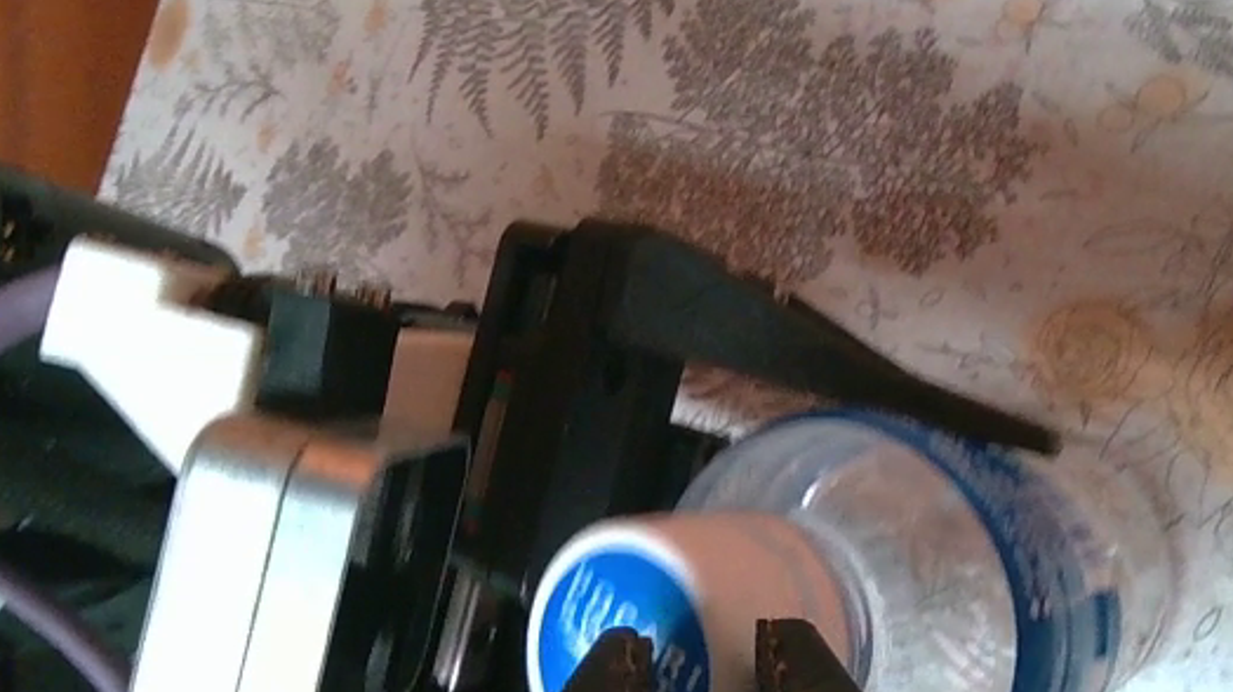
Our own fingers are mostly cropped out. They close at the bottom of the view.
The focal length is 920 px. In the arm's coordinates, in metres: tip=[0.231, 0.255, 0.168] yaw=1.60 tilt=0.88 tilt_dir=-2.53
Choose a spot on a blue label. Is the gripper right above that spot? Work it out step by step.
Blue label: at (615, 589)
Spot straight below the gripper: (707, 670)
Offset right in the image ≈ -0.009 m
Offset up in the image ≈ 0.009 m
Image right, in the arm's axes = (cos(yaw), sin(yaw)) = (cos(1.60), sin(1.60)) = (-0.029, 1.000)
Image up, in the arm's axes = (-sin(yaw), cos(yaw)) = (-1.000, -0.029)
Move = offset right · image right + offset up · image up = -0.009 · (-0.029, 1.000) + 0.009 · (-1.000, -0.029) = (-0.009, -0.009) m
Goal = tip + move = (0.231, 0.255) + (-0.009, -0.009) = (0.222, 0.246) m
Length of the move = √((-0.009)² + (-0.009)²) = 0.013 m
Lined up (within 0.02 m)? 0.013 < 0.02, so yes
